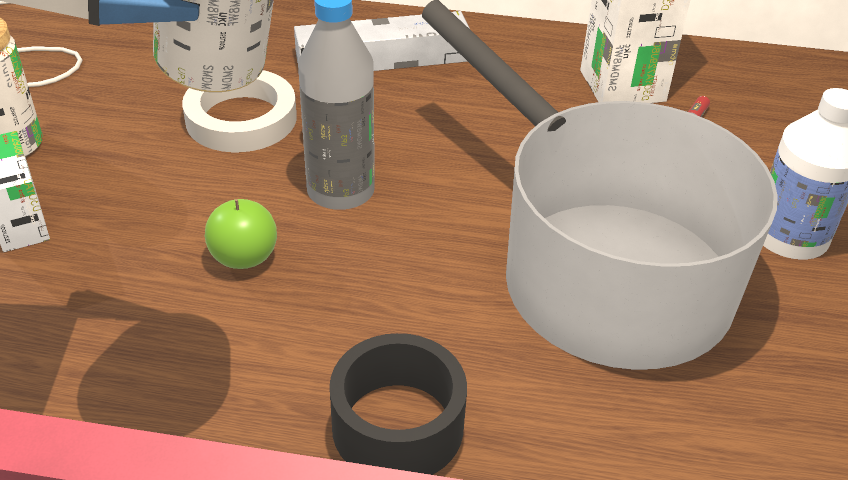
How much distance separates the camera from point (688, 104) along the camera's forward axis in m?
1.025

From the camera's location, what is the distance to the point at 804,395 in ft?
2.442

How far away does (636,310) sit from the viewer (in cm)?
71.2

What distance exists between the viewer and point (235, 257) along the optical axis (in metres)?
0.797

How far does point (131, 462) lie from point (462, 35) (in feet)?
2.085

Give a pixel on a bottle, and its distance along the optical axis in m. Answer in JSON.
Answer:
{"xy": [337, 110], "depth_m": 0.813}

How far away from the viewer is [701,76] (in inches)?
41.93

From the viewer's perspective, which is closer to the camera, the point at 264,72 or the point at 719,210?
the point at 719,210

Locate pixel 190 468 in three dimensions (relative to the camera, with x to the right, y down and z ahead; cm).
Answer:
(-6.7, 6.6, 28.1)

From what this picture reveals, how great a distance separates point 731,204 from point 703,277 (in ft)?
0.486

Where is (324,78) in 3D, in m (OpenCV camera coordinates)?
(-0.081, -0.131, 0.794)

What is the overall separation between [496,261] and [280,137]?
26.3 cm

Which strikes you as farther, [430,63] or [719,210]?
[430,63]

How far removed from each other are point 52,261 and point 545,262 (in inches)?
16.45

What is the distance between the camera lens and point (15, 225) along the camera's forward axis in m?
0.822

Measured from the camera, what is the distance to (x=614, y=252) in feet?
2.787

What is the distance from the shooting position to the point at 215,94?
995 mm
